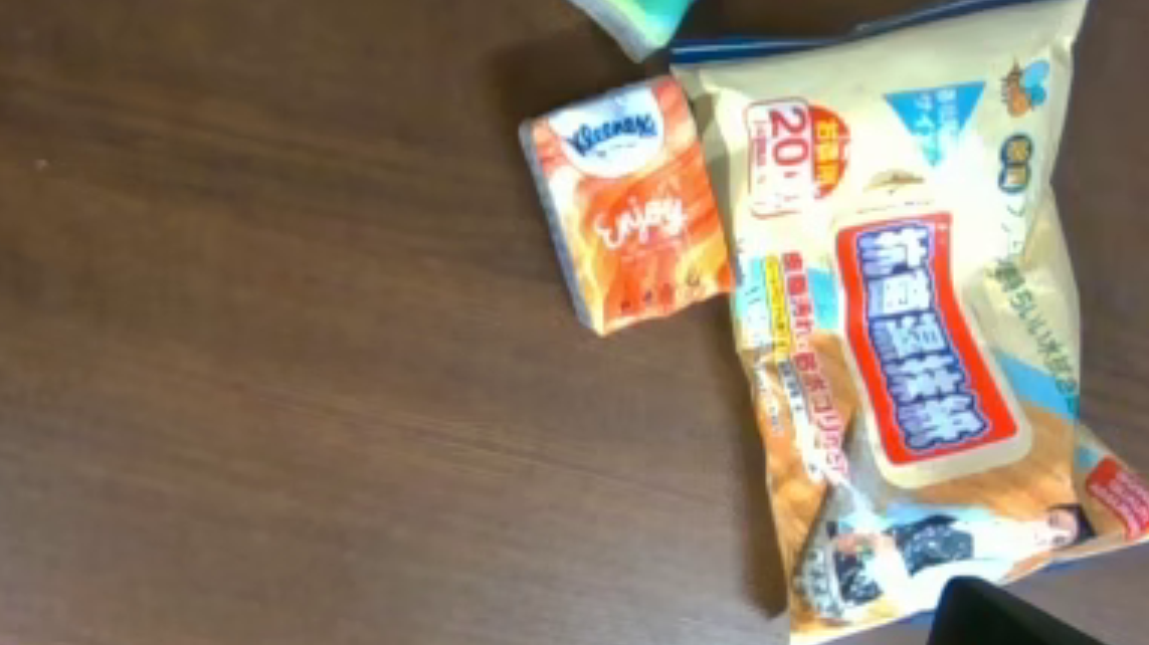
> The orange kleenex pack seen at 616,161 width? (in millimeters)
54 millimeters, roughly.
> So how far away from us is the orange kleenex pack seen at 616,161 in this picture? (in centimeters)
The orange kleenex pack seen at 616,161 sits about 31.9 centimeters away.
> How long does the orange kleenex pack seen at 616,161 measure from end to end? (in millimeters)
Best guess, 76 millimeters.
